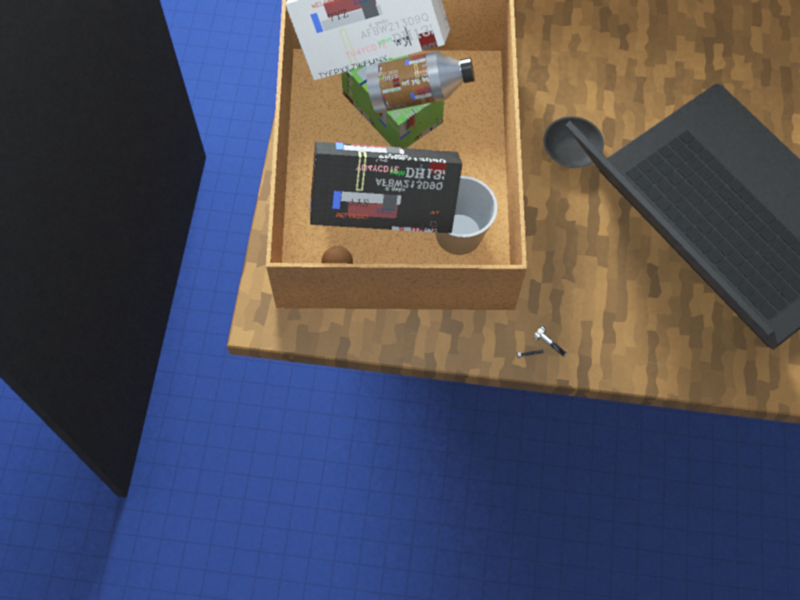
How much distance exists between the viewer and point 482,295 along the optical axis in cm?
128.7

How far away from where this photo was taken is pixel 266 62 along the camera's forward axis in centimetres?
260.4

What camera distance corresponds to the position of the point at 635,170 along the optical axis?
1.397m

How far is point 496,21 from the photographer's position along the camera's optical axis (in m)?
1.427

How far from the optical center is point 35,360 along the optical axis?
5.183ft

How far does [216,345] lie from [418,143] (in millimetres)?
1022

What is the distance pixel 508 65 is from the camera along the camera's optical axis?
1.388 meters

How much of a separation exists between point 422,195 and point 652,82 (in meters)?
0.440

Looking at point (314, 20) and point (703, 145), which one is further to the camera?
point (703, 145)

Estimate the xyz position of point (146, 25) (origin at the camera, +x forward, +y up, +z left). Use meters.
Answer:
(1.921, 0.499, 0.461)

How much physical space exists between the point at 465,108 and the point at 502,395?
946 millimetres

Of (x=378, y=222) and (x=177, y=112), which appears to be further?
(x=177, y=112)

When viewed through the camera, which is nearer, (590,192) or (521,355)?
(521,355)

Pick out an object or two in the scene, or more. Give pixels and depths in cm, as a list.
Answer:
- bolt (549, 341): 129.6 cm
- bottle (416, 80): 129.6 cm

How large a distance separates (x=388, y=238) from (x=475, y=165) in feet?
0.523

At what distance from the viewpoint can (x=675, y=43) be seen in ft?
4.914

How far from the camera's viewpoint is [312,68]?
1.343 m

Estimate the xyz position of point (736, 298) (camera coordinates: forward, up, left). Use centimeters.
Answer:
(112.9, 0.2, -35.9)
